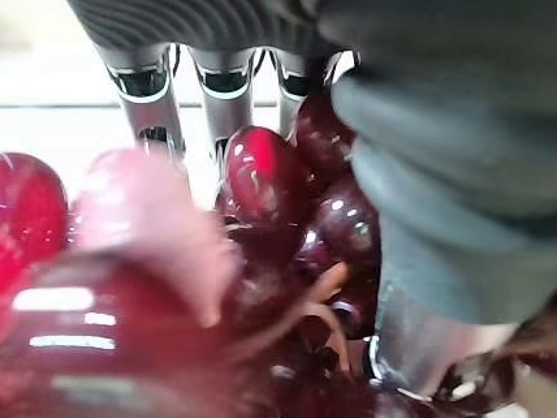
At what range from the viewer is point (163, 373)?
0.069m

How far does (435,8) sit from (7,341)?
0.258 feet

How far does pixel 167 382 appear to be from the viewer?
6.9 cm

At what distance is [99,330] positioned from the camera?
0.066 m

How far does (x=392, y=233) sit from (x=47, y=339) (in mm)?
60

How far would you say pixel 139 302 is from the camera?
2.73 inches

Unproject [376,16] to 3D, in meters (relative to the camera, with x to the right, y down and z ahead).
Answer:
(0.011, -0.022, 0.052)

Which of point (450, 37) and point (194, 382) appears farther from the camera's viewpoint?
point (194, 382)

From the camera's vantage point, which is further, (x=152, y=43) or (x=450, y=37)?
(x=152, y=43)

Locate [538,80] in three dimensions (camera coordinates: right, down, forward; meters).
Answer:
(0.028, -0.014, 0.047)

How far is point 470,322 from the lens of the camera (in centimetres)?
7.2

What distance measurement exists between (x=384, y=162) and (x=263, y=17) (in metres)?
0.033

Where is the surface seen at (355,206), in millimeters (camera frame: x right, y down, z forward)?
(16, 0, 87)

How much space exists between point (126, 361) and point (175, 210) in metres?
0.031

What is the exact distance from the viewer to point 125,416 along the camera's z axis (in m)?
0.065

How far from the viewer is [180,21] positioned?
0.076m

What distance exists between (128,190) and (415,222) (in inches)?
2.11

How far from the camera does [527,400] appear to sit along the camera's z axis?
4.01 inches

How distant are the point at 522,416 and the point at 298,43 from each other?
0.103 meters

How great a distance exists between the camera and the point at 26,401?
0.205 ft

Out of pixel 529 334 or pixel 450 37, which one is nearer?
pixel 450 37
